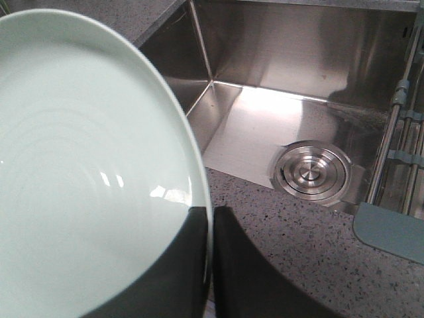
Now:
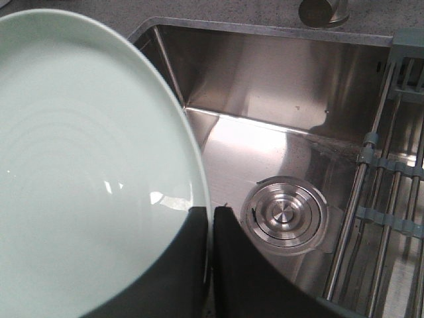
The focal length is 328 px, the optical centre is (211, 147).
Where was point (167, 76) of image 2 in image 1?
[197, 49]
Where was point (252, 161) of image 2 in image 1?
[277, 128]
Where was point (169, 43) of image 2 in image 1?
[201, 16]
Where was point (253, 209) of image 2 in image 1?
[281, 168]
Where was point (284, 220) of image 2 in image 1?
[311, 177]
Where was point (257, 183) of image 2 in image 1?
[284, 146]
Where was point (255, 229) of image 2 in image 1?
[283, 186]
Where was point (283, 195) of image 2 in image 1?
[309, 156]
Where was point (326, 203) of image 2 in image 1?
[350, 162]
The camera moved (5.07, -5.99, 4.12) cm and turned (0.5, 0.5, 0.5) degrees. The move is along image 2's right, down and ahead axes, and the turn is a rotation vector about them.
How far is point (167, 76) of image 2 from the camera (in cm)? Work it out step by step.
In image 1: (197, 49)
Lens distortion: small
Without the rotation = (197, 49) rotated by (-0.5, -0.5, -0.5) degrees = (193, 52)
Disparity in x = 193 - 167 = 26 px
Pixels from centre = 193 - 211 = -18 px
Depth = (focal length · move right - pixels from centre · move ahead) / disparity = (328 · 5.07 - (-18) · 4.12) / 26 = (1662.96 - (-74.16)) / 26 = 1737.12 / 26 = 66.8 cm
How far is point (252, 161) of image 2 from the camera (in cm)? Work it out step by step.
In image 1: (277, 128)
Lens distortion: small
Without the rotation = (277, 128) rotated by (-0.5, -0.5, -0.5) degrees = (274, 130)
Disparity in y = 130 - 161 = -31 px
Pixels from centre = 130 - 147 = -17 px
Depth = (focal length · move down - pixels from centre · move ahead) / disparity = (328 · (-5.99) - (-17) · 4.12) / (-31) = (-1964.72 - (-70.04)) / (-31) = -1894.68 / (-31) = 61.1 cm
